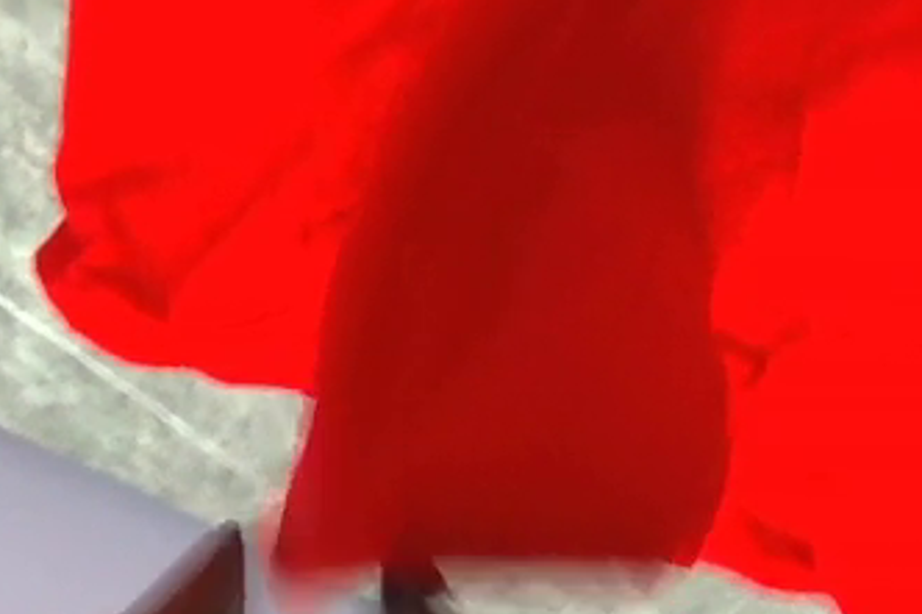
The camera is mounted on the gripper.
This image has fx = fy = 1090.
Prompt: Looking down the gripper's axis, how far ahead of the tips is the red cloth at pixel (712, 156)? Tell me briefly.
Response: The red cloth: 8.7 cm.

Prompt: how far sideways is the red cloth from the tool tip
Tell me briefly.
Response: Looks like 7.1 cm right.

